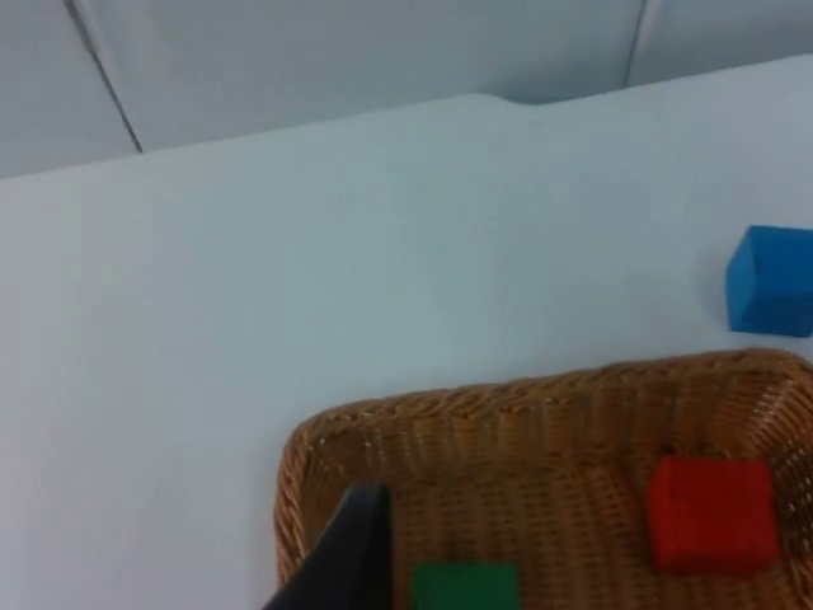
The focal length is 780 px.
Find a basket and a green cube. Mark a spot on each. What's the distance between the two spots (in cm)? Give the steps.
Basket: pixel (305, 458), depth ≈ 40.2 cm
Green cube: pixel (466, 587), depth ≈ 36.6 cm
Difference in the image plane ≈ 9.7 cm
Depth difference = 40.2 − 36.6 = 3.6 cm
Straight-line distance = √(difference in the image plane² + depth difference²) = √(9.7² + 3.6²) = 10.3 cm
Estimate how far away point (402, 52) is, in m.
0.577
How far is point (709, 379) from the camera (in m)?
0.418
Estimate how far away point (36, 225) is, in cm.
57.2
